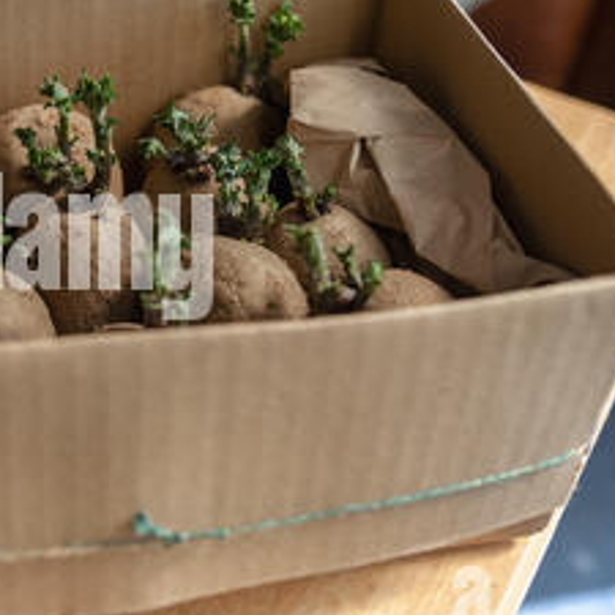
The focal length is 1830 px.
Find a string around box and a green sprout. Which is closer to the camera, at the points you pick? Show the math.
String around box: at (143, 537), depth ≈ 58.8 cm
Green sprout: at (99, 127), depth ≈ 70.0 cm
Comparison: 58.8 < 70.0
Closer: string around box
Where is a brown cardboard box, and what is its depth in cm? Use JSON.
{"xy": [113, 403], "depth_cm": 56.1}
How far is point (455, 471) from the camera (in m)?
0.61
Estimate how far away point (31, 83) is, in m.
0.77
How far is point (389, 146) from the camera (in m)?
0.72
